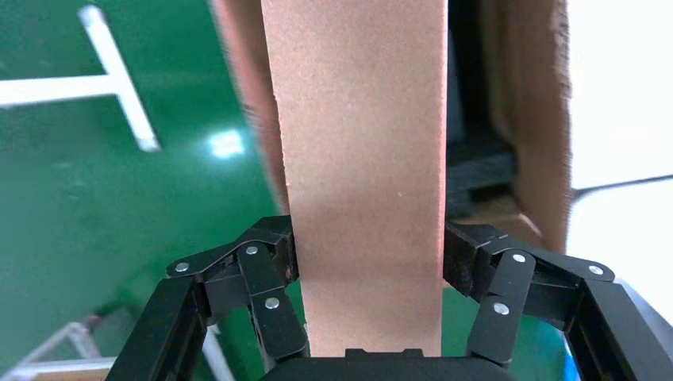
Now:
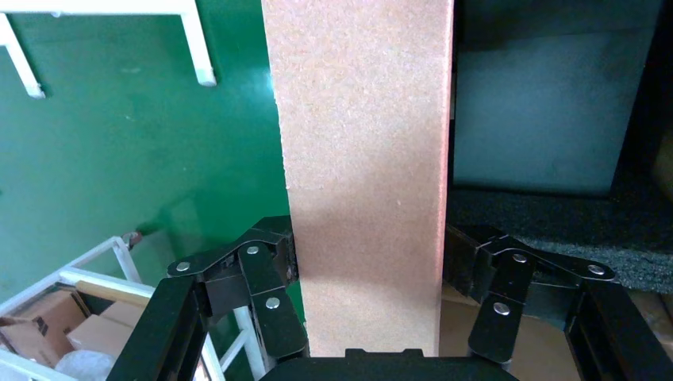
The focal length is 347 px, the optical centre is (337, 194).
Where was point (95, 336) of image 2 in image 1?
out of view
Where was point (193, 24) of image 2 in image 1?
[130, 100]
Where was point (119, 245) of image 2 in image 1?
[77, 331]
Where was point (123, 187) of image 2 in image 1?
[76, 270]
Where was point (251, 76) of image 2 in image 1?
[195, 137]
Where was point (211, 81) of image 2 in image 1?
[155, 147]
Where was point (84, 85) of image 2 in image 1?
[27, 176]
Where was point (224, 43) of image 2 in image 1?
[162, 112]
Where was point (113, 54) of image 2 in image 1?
[56, 141]
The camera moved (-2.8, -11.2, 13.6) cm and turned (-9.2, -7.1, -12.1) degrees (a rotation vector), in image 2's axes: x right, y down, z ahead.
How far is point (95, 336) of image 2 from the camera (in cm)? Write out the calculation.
In image 1: out of view, so can't triangulate
Depth by eye ≈ 103.4 cm
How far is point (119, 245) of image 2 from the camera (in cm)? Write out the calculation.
In image 1: (77, 331)
Lens distortion: small
Corrected for the turn = (77, 331) rotated by (9.2, 7.1, 12.1) degrees = (132, 216)
Parallax in y = 216 - 245 = -29 px
Pixels from centre = 216 - 194 = 22 px
Depth = (focal length · move down - pixels from centre · move ahead) / parallax = (347 · (-11.2) - 22 · 13.6) / (-29) = (-3886.4 - 299.2) / (-29) = -4185.6 / (-29) = 144.3 cm
